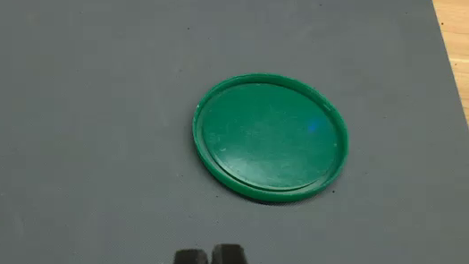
depth reading for the green lid at (271, 138) (cm) = 29.8
the green lid at (271, 138) - width (cm) = 8.4
